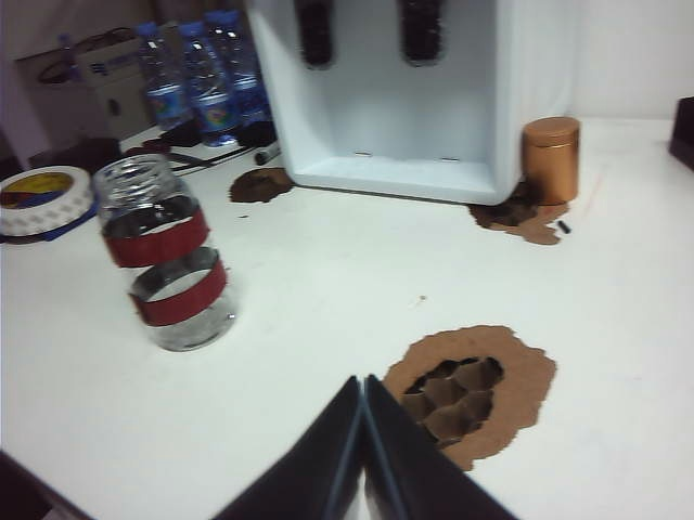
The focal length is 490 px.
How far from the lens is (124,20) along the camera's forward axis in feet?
7.072

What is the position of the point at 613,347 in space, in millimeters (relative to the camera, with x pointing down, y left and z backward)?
(52, -154, -293)

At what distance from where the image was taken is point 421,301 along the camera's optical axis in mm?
355

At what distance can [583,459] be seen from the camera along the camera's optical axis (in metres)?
0.239

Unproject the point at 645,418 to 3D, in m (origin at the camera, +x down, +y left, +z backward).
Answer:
(0.081, -0.148, -0.251)

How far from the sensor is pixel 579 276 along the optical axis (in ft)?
1.148

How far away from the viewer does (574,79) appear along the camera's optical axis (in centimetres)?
57.5

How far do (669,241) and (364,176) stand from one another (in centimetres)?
27.4

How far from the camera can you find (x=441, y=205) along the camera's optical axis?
0.466 meters

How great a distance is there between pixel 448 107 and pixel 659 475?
1.093ft

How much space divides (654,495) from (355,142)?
41.8 cm

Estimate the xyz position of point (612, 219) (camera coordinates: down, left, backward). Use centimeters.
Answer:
(-3.2, -21.1, -40.4)

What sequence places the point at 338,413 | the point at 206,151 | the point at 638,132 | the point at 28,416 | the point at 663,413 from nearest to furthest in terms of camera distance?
the point at 338,413 → the point at 663,413 → the point at 28,416 → the point at 638,132 → the point at 206,151

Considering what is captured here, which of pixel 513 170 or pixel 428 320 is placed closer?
pixel 428 320

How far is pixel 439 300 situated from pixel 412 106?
0.212 metres

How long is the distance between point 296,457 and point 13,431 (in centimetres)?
32.9

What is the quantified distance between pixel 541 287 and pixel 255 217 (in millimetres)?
292

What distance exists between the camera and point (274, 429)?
0.283 metres

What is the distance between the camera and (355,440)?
79 mm

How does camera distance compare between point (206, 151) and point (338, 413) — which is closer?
point (338, 413)

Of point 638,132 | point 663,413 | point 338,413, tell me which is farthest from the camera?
point 638,132

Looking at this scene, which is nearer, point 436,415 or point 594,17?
point 436,415

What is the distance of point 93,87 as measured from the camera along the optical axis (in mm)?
1656
